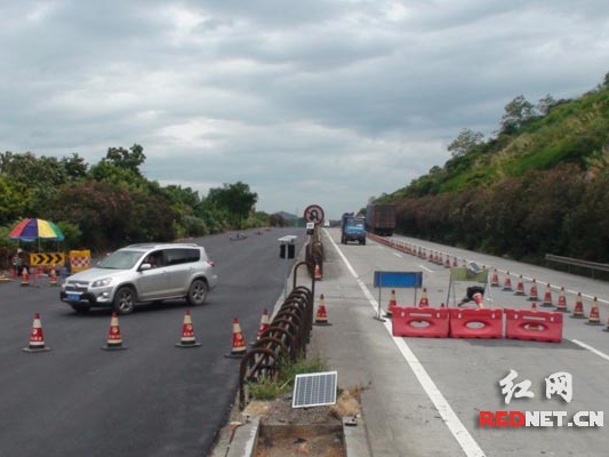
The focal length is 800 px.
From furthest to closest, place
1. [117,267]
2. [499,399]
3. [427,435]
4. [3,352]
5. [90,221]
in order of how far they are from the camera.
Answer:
[90,221], [117,267], [3,352], [499,399], [427,435]

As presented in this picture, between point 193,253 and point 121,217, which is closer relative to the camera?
point 193,253

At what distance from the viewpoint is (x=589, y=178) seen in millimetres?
42821

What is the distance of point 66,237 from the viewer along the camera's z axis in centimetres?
4014

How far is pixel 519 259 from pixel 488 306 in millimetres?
26686

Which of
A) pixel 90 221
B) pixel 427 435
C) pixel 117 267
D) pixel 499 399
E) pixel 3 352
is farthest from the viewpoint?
pixel 90 221

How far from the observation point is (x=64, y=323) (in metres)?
17.2

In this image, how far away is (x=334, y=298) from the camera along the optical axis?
2287cm

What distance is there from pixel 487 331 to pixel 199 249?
29.7 feet

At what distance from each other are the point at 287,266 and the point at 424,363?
23997 millimetres

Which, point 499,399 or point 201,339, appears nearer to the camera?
point 499,399

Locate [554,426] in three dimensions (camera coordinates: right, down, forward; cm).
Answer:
(270, 214, 862)

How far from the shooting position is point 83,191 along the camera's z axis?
44920mm

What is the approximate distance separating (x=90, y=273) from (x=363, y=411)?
38.6 ft

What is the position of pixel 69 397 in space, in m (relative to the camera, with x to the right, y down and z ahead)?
(-2.93, 2.10, 9.97)

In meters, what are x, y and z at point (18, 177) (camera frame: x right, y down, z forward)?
(-19.30, -3.44, 54.10)

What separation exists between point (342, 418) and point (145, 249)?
1296 cm

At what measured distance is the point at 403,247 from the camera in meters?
54.4

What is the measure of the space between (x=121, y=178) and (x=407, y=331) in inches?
2067

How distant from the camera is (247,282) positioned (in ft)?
94.5

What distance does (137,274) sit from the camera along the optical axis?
19280 millimetres

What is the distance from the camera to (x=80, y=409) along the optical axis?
930cm

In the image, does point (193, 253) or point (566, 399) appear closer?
point (566, 399)
